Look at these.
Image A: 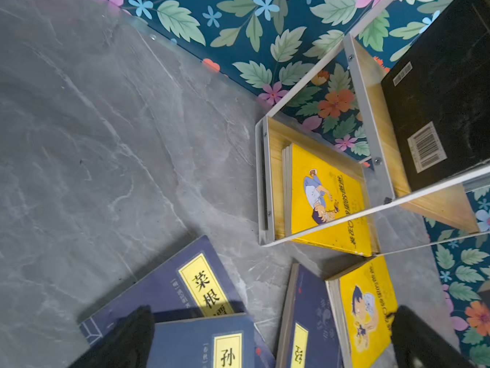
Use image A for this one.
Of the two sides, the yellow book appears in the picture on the right.
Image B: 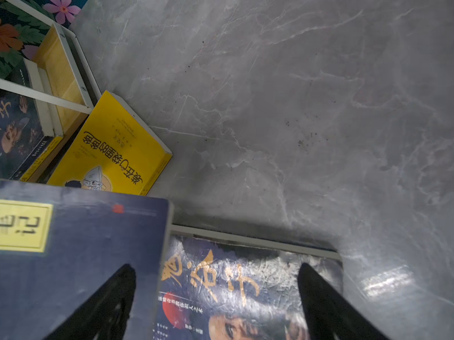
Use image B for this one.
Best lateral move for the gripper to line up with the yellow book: left.
